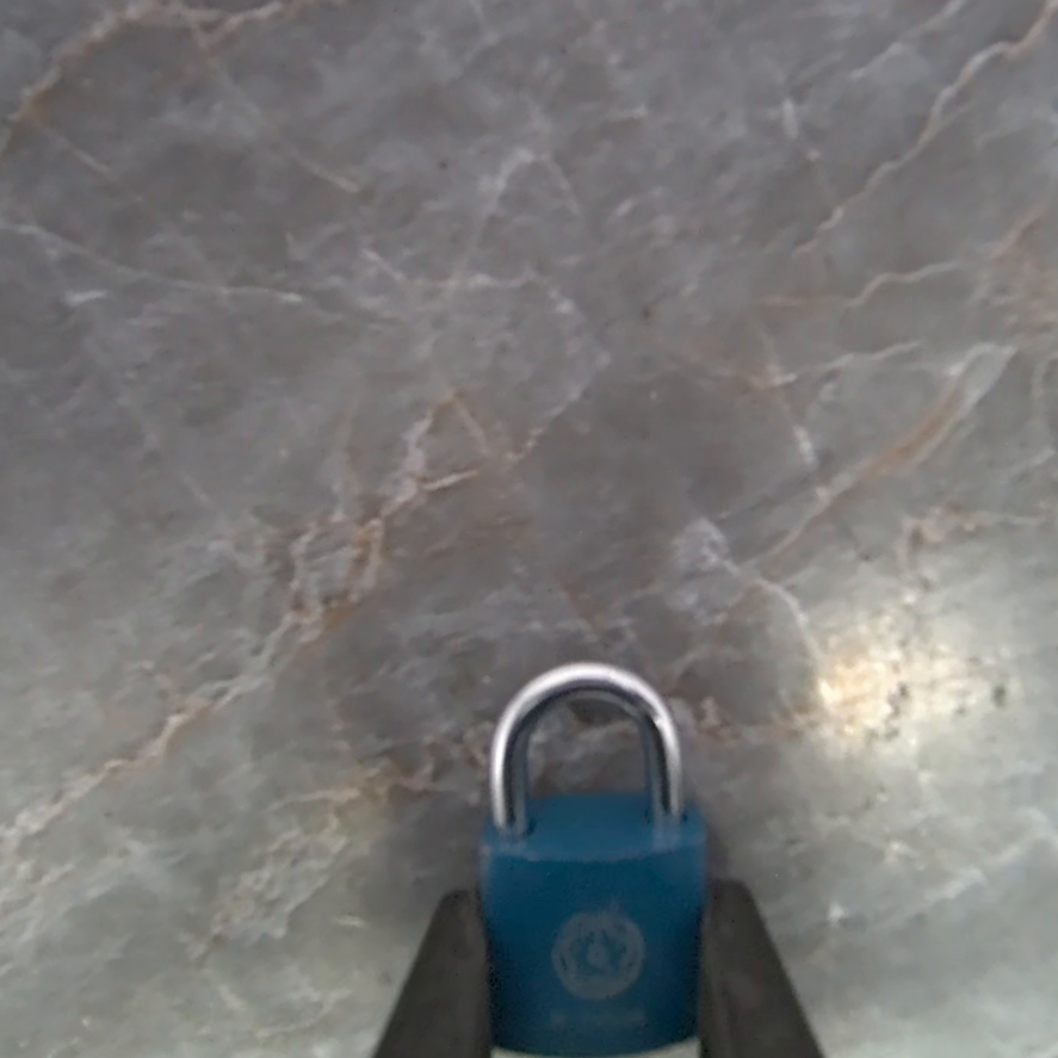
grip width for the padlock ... 24 mm
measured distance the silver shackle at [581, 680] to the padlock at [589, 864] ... 18 mm
